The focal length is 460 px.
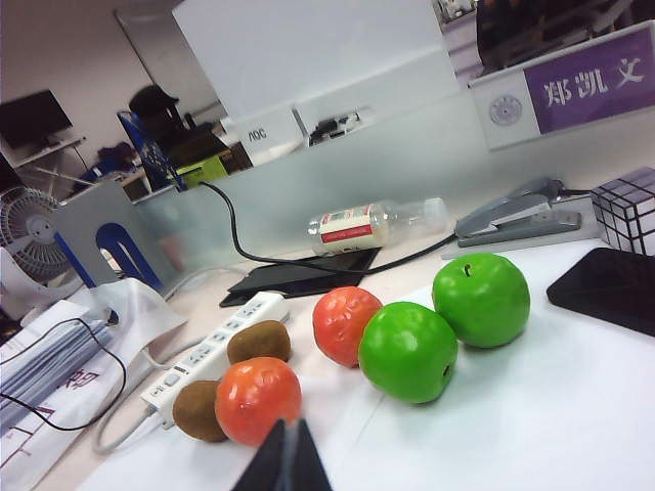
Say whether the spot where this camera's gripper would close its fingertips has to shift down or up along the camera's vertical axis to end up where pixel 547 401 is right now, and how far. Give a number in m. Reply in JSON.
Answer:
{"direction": "down", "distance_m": 0.076}

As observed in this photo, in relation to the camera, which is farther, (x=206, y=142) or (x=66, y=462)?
(x=206, y=142)

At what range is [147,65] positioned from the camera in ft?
14.980

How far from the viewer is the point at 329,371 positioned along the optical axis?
480 millimetres

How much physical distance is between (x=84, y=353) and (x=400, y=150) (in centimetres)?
55.1

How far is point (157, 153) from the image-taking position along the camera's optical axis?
1.004 metres

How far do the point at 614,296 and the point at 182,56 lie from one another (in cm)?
528.5

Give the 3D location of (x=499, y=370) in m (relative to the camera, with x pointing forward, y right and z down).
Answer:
(0.381, 0.136, 0.104)

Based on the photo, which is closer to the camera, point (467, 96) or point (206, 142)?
point (467, 96)

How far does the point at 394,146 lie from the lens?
63.7cm

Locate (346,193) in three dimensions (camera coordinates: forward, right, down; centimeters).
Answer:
(71.4, 2.0, -7.7)

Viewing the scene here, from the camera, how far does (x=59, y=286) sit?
3.318ft

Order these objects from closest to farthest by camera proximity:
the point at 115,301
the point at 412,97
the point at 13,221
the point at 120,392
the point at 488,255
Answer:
the point at 488,255, the point at 120,392, the point at 412,97, the point at 115,301, the point at 13,221

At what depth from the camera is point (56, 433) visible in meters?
0.573

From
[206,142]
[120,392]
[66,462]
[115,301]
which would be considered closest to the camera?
[66,462]

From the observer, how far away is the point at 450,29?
3.268 metres

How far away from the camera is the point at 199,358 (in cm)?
55.4

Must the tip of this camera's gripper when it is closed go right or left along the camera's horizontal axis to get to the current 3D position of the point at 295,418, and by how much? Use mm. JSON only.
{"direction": "left", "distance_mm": 25}

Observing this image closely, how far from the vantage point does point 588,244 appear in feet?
1.563

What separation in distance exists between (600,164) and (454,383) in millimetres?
331

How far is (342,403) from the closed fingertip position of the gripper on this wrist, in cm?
35.2

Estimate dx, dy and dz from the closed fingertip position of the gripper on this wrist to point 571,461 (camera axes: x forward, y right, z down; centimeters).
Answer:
(19.5, 15.7, 9.9)

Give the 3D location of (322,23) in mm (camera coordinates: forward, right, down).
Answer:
(750, -17, -355)

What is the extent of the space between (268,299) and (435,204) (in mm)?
254

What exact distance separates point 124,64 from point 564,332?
483.8cm

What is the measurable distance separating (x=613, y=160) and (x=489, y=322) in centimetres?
29.6

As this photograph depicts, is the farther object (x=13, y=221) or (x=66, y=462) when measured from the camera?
(x=13, y=221)
